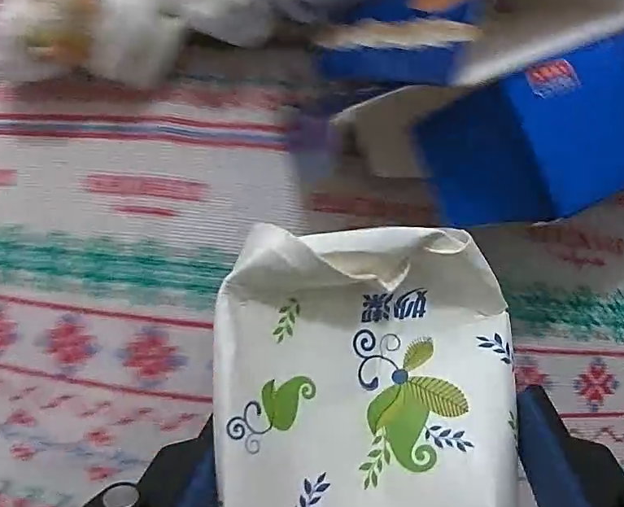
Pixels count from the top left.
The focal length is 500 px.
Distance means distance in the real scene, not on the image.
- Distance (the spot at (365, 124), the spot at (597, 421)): 12.3 cm
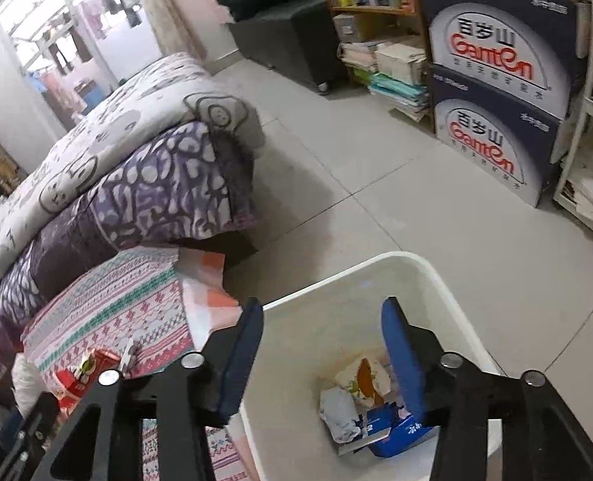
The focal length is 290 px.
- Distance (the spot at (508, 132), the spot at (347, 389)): 59.2 cm
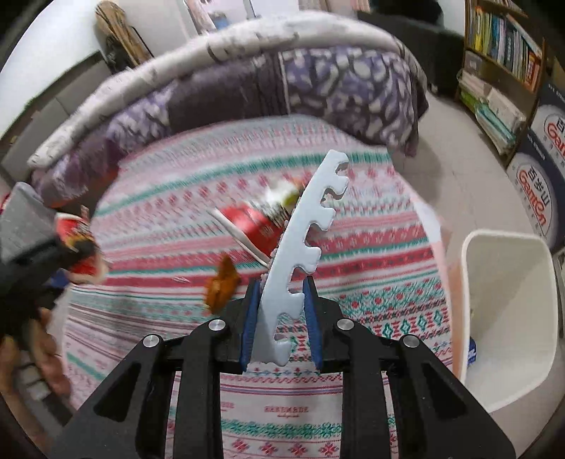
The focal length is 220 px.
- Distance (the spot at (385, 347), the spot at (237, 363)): 5.3 cm
